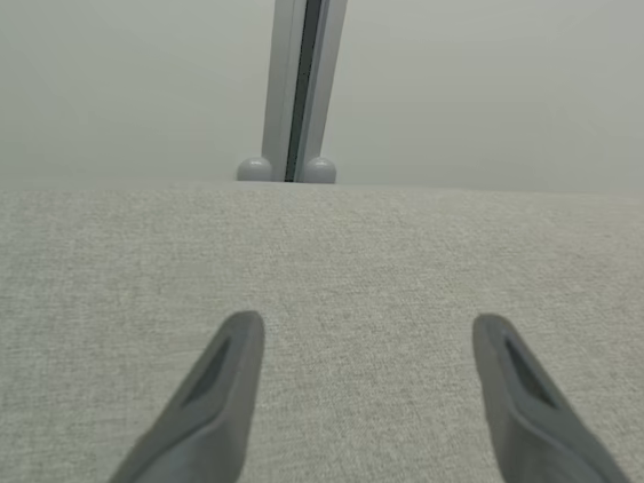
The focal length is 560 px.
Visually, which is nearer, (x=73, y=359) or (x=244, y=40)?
(x=73, y=359)

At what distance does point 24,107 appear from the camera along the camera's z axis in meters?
0.562

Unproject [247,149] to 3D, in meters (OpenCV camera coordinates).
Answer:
(-0.079, -0.101, 0.639)

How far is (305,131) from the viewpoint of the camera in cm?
65.5

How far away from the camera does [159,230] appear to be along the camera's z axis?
11.35 inches

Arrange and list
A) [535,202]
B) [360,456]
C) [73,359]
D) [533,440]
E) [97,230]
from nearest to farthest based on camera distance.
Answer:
1. [533,440]
2. [360,456]
3. [73,359]
4. [97,230]
5. [535,202]

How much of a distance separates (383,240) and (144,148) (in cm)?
38.7

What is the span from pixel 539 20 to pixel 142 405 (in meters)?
0.618

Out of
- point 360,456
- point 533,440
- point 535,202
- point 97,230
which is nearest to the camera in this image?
point 533,440

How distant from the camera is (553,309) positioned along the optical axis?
10.21 inches

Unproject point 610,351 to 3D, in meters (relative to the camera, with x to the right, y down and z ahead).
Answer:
(0.130, 0.049, 0.236)

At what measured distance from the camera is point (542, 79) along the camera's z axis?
67.1 cm

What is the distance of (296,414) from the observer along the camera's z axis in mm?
190

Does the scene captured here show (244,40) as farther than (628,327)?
Yes

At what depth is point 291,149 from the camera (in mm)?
671

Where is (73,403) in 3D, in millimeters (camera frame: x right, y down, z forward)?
(-80, 52, 186)

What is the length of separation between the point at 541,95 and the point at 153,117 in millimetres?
451

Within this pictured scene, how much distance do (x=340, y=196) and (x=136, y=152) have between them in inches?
12.87

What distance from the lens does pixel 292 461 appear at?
0.173 meters

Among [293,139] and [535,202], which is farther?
[293,139]

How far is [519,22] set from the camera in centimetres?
62.7

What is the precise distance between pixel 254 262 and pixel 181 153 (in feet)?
1.271

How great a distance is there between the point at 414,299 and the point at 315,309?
0.047 m
